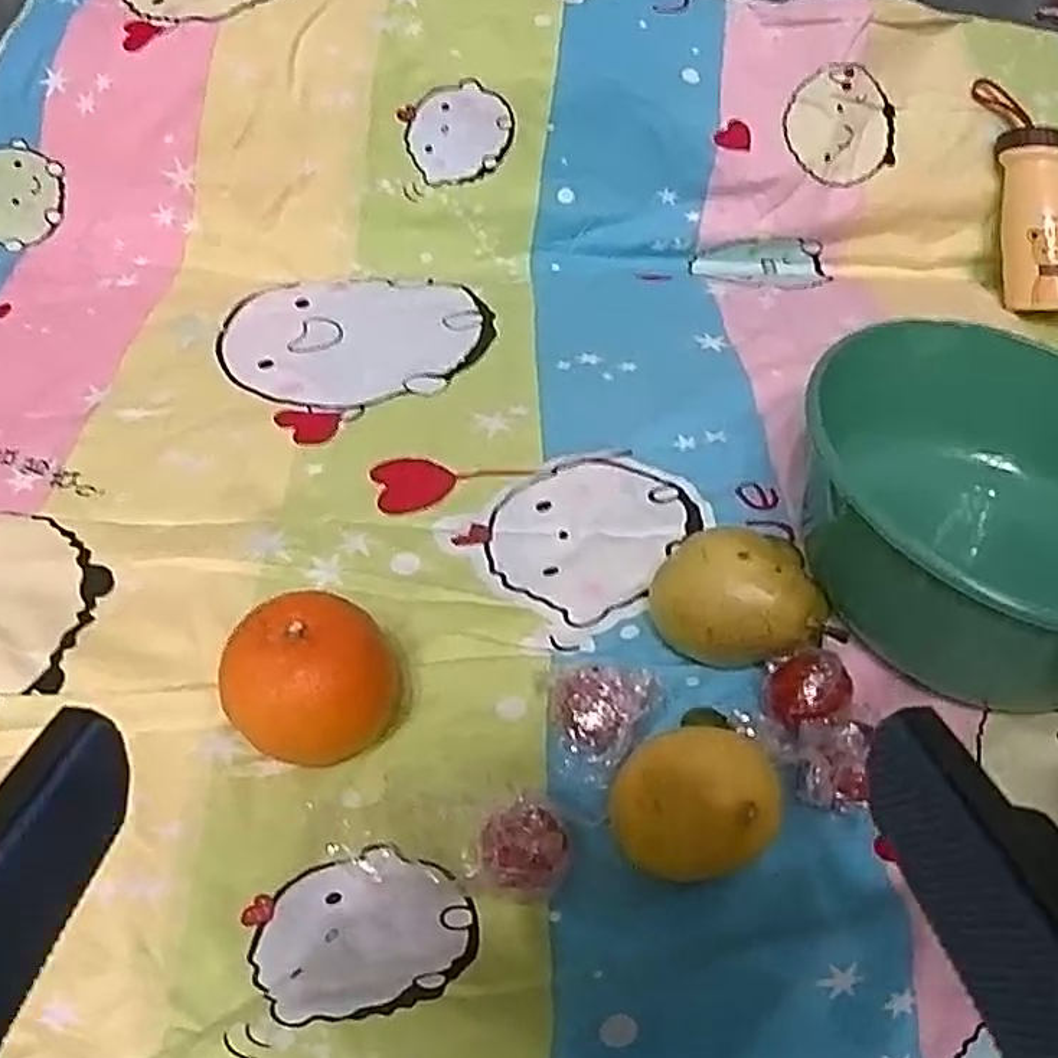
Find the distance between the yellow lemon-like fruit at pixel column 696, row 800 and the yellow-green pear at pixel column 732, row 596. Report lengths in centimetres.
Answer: 8.9 centimeters.
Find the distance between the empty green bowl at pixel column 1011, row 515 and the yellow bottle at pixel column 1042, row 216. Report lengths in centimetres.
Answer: 28.1 centimeters.
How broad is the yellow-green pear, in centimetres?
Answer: 6.5 centimeters.
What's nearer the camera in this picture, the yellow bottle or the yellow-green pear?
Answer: The yellow-green pear.
